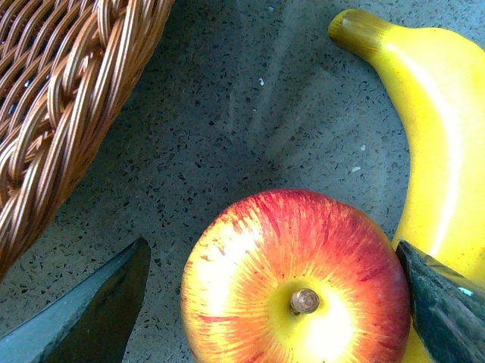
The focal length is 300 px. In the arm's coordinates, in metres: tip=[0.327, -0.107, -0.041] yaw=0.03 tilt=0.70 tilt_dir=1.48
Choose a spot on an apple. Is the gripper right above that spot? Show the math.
Apple: at (293, 277)
Spot straight below the gripper: (268, 249)
Offset right in the image ≈ 0.002 m
Offset up in the image ≈ -0.007 m
Image right, in the arm's axes = (cos(yaw), sin(yaw)) = (cos(0.03), sin(0.03)) = (1.000, 0.030)
Image up, in the arm's axes = (-sin(yaw), cos(yaw)) = (-0.030, 1.000)
Move = offset right × image right + offset up × image up = 0.002 × (1.000, 0.030) + (-0.007) × (-0.030, 1.000) = (0.002, -0.007) m
Goal = tip + move = (0.327, -0.107) + (0.002, -0.007) = (0.329, -0.114) m
Distance to move = √(0.002² + (-0.007)²) = 0.007 m
Lined up (within 0.02 m)? 0.007 < 0.02, so yes
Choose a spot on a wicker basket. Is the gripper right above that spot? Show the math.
Wicker basket: at (74, 56)
Spot straight below the gripper: (268, 249)
Offset right in the image ≈ -0.056 m
Offset up in the image ≈ 0.048 m
Image right, in the arm's axes = (cos(yaw), sin(yaw)) = (cos(0.03), sin(0.03)) = (1.000, 0.030)
Image up, in the arm's axes = (-sin(yaw), cos(yaw)) = (-0.030, 1.000)
Move = offset right × image right + offset up × image up = -0.056 × (1.000, 0.030) + 0.048 × (-0.030, 1.000) = (-0.057, 0.046) m
Goal = tip + move = (0.327, -0.107) + (-0.057, 0.046) = (0.270, -0.061) m
Distance to move = √((-0.057)² + 0.046²) = 0.073 m
Lined up (within 0.02 m)? 0.073 ≥ 0.02, so no
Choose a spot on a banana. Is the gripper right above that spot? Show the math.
Banana: at (430, 68)
Spot straight below the gripper: (268, 249)
Offset right in the image ≈ 0.073 m
Offset up in the image ≈ 0.078 m
Image right, in the arm's axes = (cos(yaw), sin(yaw)) = (cos(0.03), sin(0.03)) = (1.000, 0.030)
Image up, in the arm's axes = (-sin(yaw), cos(yaw)) = (-0.030, 1.000)
Move = offset right × image right + offset up × image up = 0.073 × (1.000, 0.030) + 0.078 × (-0.030, 1.000) = (0.071, 0.080) m
Goal = tip + move = (0.327, -0.107) + (0.071, 0.080) = (0.398, -0.027) m
Distance to move = √(0.071² + 0.080²) = 0.107 m
Lined up (within 0.02 m)? 0.107 ≥ 0.02, so no
